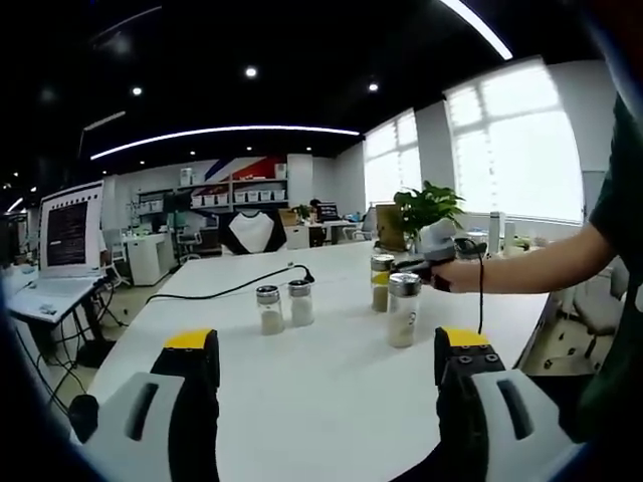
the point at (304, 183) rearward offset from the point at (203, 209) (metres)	0.85
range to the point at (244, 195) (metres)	4.76
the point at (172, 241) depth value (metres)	3.41
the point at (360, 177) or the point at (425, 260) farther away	point at (360, 177)
